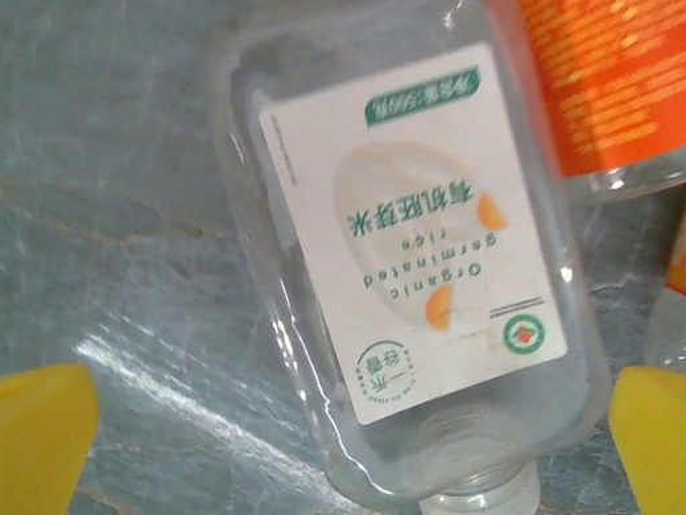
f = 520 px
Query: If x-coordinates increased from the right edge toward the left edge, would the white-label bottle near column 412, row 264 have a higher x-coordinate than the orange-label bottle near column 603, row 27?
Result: yes
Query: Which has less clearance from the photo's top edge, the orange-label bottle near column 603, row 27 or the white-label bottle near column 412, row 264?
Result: the orange-label bottle
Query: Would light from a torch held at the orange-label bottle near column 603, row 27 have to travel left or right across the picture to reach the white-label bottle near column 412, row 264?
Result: left
